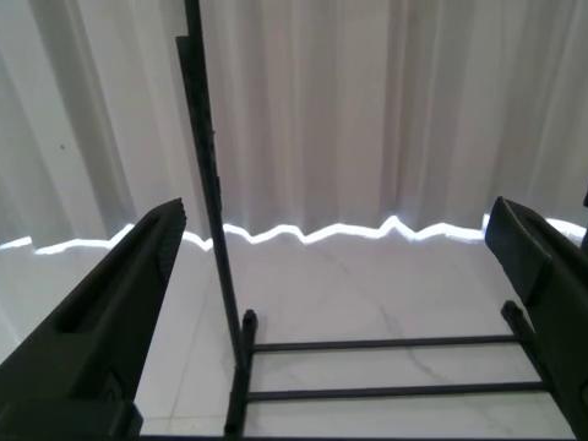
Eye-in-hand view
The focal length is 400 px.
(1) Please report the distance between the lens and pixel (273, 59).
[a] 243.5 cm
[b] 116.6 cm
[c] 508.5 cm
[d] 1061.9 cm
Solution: [b]
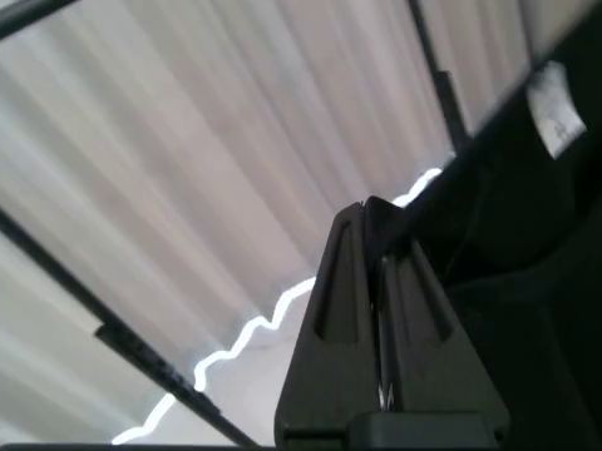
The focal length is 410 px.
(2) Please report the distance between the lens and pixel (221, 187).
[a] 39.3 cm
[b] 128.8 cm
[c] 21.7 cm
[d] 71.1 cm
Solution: [b]
